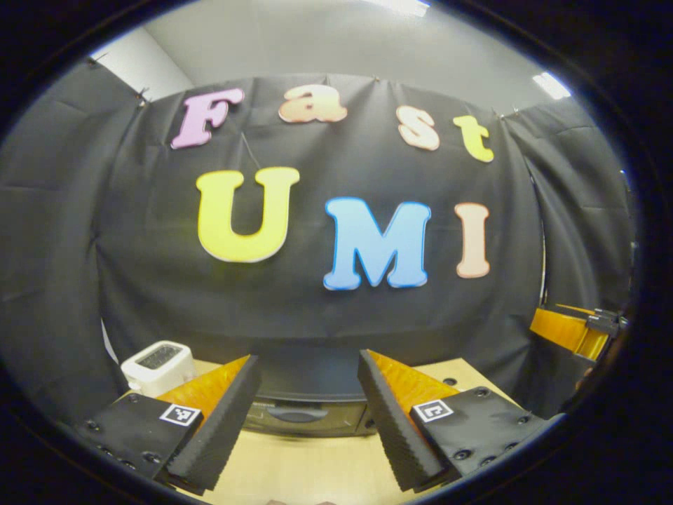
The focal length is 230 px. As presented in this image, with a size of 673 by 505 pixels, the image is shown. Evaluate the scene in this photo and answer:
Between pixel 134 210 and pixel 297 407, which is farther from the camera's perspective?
pixel 134 210

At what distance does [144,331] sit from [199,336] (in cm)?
26.2

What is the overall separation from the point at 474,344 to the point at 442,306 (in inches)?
11.66

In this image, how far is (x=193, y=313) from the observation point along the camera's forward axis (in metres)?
0.562

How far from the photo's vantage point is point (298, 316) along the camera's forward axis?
59.2 centimetres

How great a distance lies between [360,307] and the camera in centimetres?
60.5

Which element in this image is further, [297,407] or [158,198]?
[158,198]

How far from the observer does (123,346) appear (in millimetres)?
547

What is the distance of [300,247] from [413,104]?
0.685m

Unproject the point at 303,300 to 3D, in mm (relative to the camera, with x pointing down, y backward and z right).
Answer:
(148, -588, -88)

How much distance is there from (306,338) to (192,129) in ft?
2.790

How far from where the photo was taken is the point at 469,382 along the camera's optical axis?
486 mm

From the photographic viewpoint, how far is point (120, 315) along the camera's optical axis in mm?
529

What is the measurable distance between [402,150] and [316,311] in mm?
586

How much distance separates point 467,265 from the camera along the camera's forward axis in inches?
24.66

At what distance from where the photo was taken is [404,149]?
1.924 feet

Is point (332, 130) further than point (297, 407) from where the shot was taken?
Yes

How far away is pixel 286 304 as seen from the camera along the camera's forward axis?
0.585 metres

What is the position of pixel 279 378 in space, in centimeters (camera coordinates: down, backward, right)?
(28.1, -36.6, -10.3)

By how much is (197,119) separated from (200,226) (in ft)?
1.467

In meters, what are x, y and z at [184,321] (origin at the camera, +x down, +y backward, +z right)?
(0.253, -0.563, -0.478)
